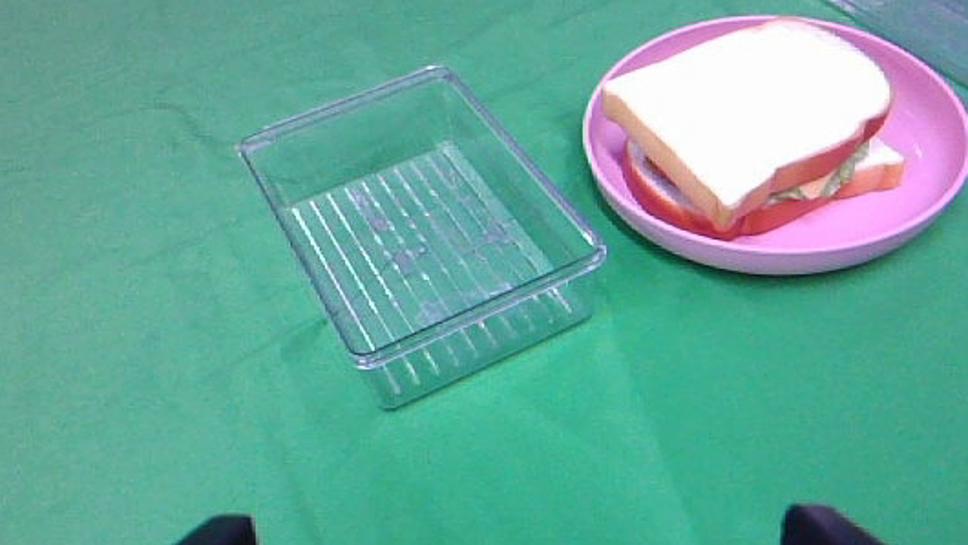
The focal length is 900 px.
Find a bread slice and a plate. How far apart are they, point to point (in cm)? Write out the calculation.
Bread slice: pixel (751, 112), depth ≈ 48.7 cm
Plate: pixel (926, 128), depth ≈ 51.8 cm
Gap across the image ≈ 10.7 cm
Depth gap = 51.8 − 48.7 = 3.1 cm
Distance = √(gap across the image² + depth gap²) = √(10.7² + 3.1²) = 11.1 cm
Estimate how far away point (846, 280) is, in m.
0.470
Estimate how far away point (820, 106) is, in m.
0.483
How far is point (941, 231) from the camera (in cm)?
48.8
